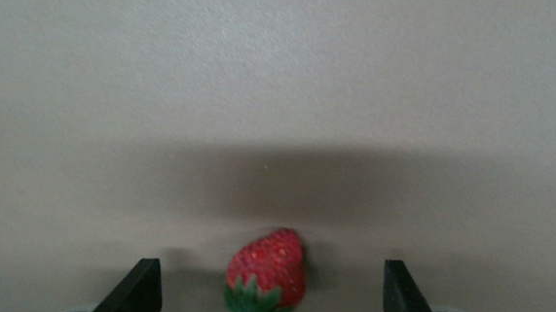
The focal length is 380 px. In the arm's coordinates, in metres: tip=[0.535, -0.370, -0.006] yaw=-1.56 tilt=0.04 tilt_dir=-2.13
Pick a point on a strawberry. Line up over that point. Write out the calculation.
Strawberry: at (265, 289)
Where the gripper would land: (273, 268)
Offset right in the image: about -0.002 m
Offset up in the image: about 0.002 m
Image right, in the arm's axes = (cos(yaw), sin(yaw)) = (cos(-1.56), sin(-1.56)) = (0.011, -1.000)
Image up, in the arm's axes = (-sin(yaw), cos(yaw)) = (1.000, 0.011)
Move = offset right * image right + offset up * image up = -0.002 * (0.011, -1.000) + 0.002 * (1.000, 0.011) = (0.002, 0.002) m
Target = tip + move = (0.535, -0.370) + (0.002, 0.002) = (0.537, -0.368) m
Length of the move = sqrt(0.002^2 + 0.002^2) = 0.003 m
Lined up to begin with (within 0.02 m)? 0.003 < 0.02, so yes
